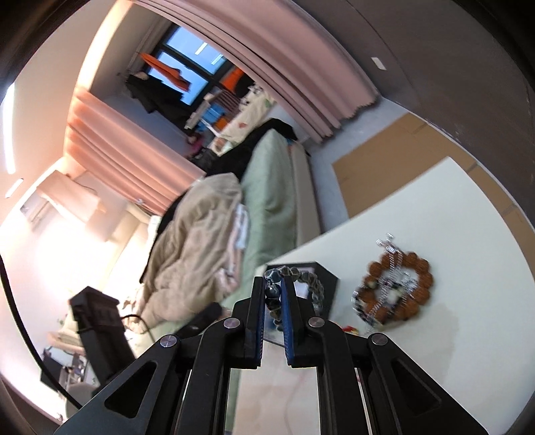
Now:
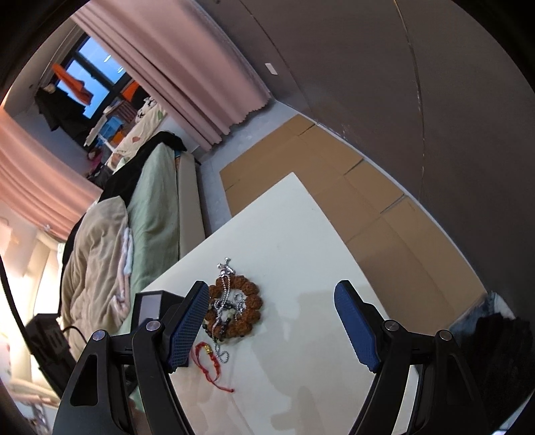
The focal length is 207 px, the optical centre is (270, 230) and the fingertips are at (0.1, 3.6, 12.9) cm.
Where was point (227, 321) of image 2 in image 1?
[398, 301]
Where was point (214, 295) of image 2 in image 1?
[376, 274]
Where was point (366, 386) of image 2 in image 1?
out of view
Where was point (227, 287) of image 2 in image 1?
[396, 265]
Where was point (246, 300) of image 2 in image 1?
[418, 279]
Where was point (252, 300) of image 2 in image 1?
[426, 279]
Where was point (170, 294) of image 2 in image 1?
[322, 268]
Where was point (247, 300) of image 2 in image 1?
[421, 279]
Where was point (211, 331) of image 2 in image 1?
[367, 314]
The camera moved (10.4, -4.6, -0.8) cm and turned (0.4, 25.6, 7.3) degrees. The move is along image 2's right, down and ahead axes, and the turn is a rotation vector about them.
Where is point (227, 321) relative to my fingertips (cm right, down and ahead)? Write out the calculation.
In image 1: (398, 301)
Lens distortion: too large to triangulate
Depth by eye ≈ 23.0 cm
Right of the camera ≈ -5.2 cm
Down from the camera ≈ 11.1 cm
From the fingertips = (right, down, depth) − fingertips = (-5.2, 11.1, 23.0) − (0.1, 3.6, 12.9) = (-5.3, 7.5, 10.1) cm
If I closed now, would that point be between the fingertips? no
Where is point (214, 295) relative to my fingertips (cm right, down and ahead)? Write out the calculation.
In image 1: (376, 274)
Lens distortion: too large to triangulate
Depth by eye ≈ 26.7 cm
Right of the camera ≈ -7.7 cm
Down from the camera ≈ 9.0 cm
From the fingertips = (right, down, depth) − fingertips = (-7.7, 9.0, 26.7) − (0.1, 3.6, 12.9) = (-7.8, 5.4, 13.8) cm
If I closed now, would that point be between the fingertips? no
